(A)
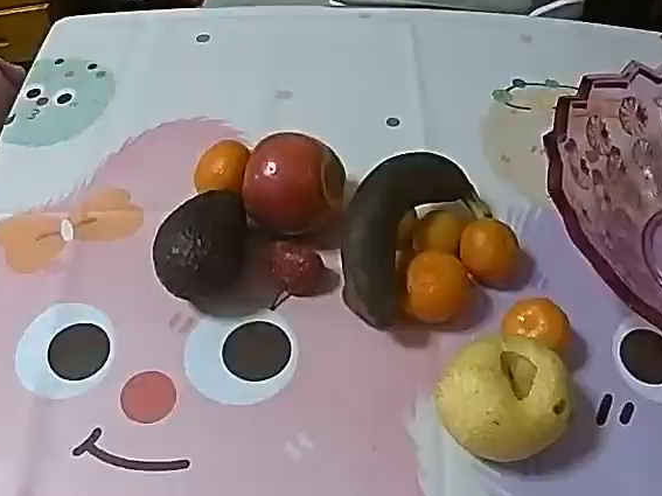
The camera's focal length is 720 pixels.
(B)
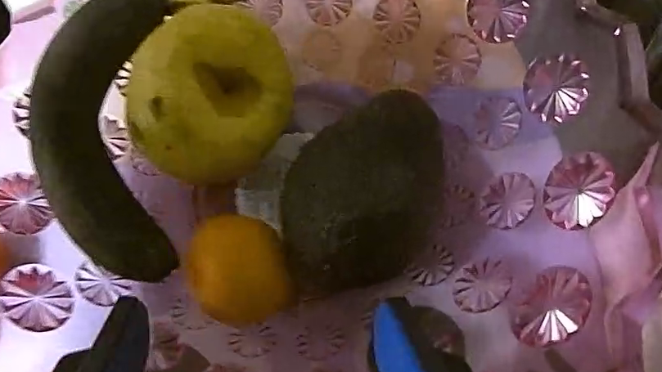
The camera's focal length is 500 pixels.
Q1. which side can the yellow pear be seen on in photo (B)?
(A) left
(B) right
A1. (A) left

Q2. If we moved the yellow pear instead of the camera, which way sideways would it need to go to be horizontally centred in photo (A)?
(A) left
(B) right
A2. (A) left

